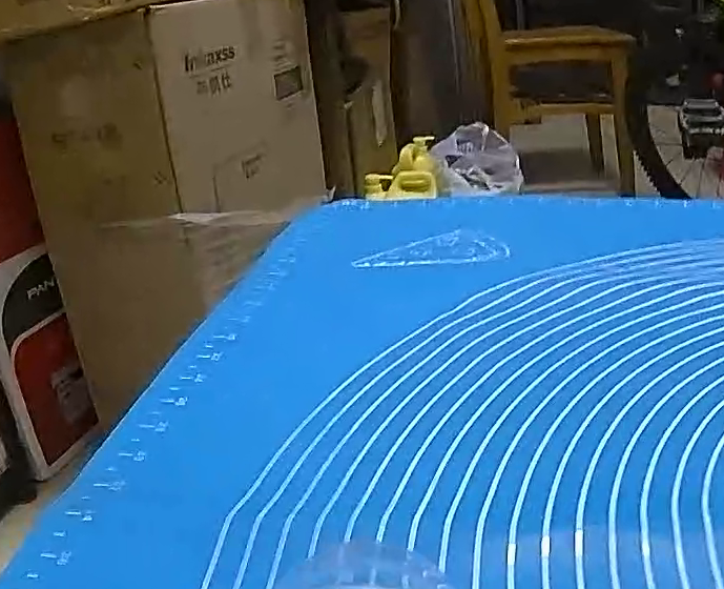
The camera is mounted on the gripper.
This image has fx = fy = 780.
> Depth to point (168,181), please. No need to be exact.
~89 centimeters
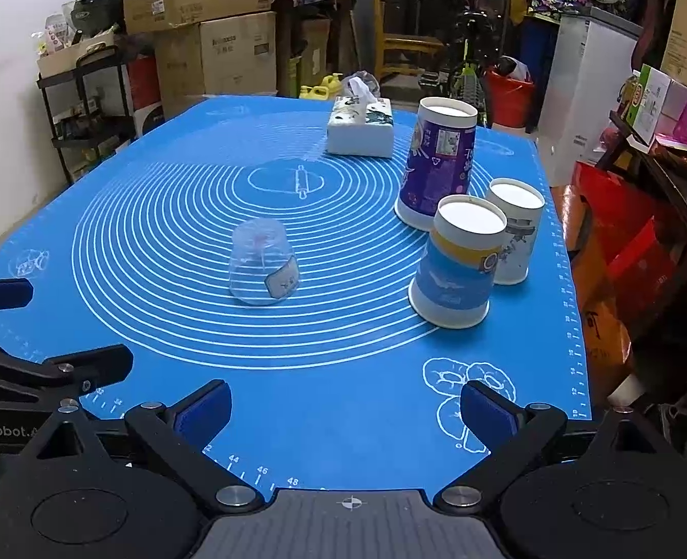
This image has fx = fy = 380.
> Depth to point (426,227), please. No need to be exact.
~38 centimeters
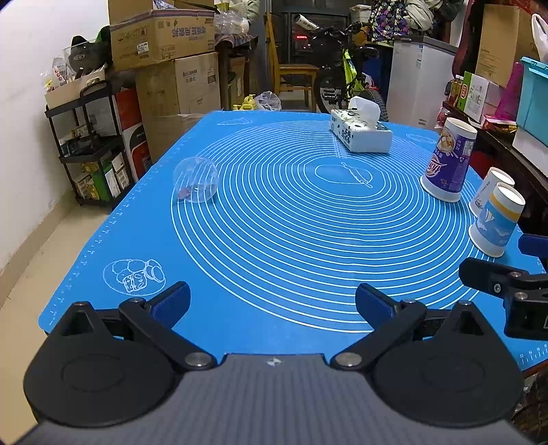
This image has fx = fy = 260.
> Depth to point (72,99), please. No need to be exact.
~68 centimeters
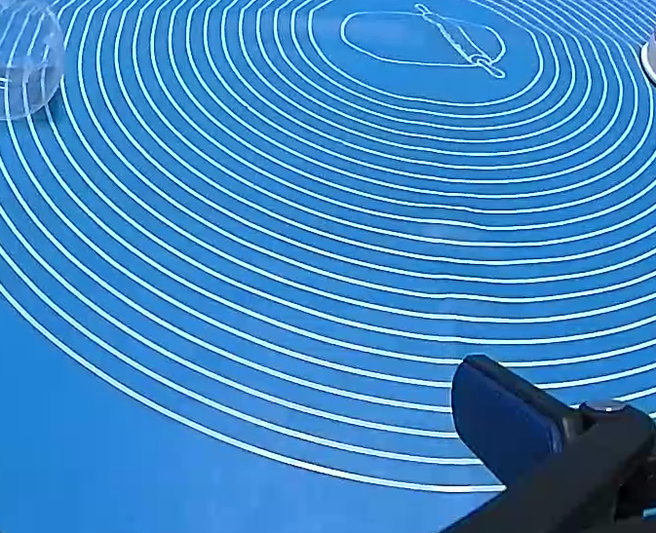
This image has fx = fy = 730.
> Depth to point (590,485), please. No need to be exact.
~8 centimeters
